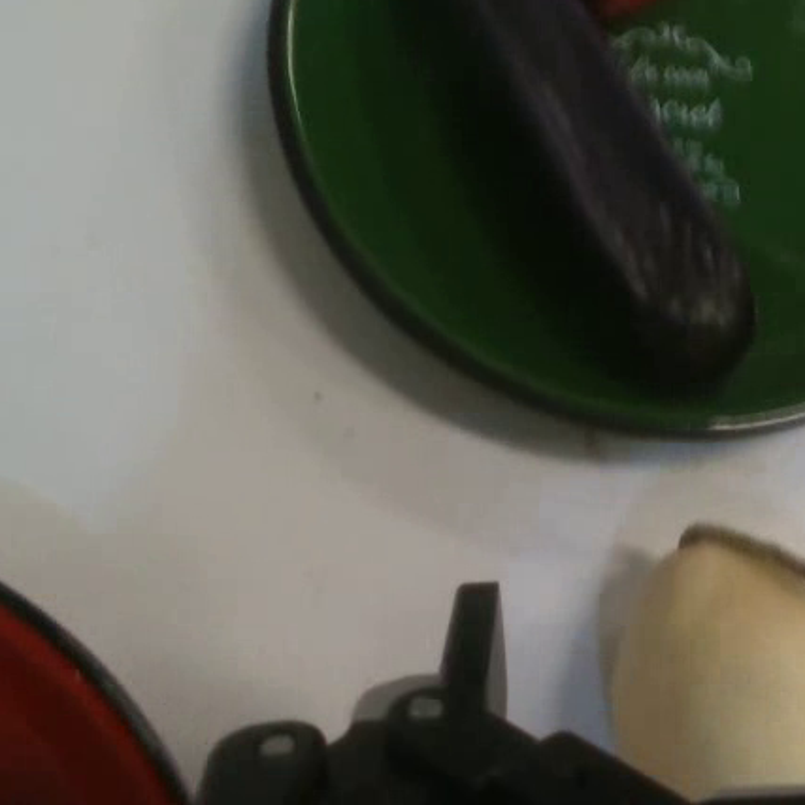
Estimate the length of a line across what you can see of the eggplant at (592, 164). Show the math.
Physical span ≈ 3.3 cm
Endpoints: (555, 184), (660, 129)
Span in the image = √((660 - 555)² + (184 - 129)²) = 119 px
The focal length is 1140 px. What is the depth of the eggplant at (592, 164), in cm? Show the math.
Distance from the camera = focal length × physical span / span in the image = 1140 × 3.3 / 119 = 31.6 cm
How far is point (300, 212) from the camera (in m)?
0.336
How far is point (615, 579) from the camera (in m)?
0.319
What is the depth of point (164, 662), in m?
0.296
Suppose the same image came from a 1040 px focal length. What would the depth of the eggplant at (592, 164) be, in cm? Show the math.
Distance from the camera = focal length × physical span / span in the image = 1040 × 3.3 / 119 = 28.8 cm
